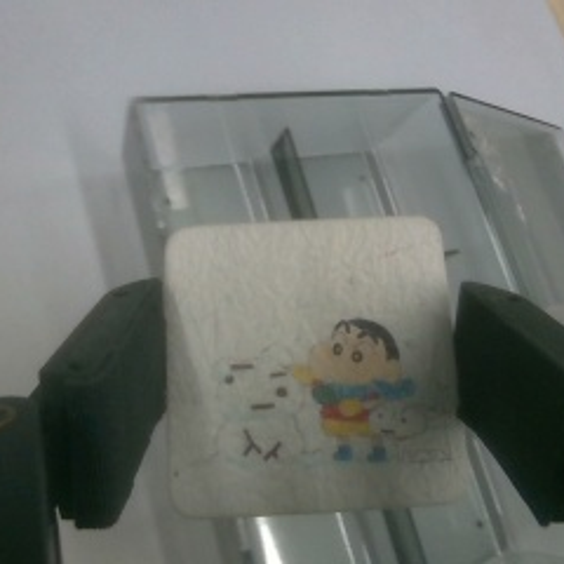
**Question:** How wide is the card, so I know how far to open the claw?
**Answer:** around 2.0 inches

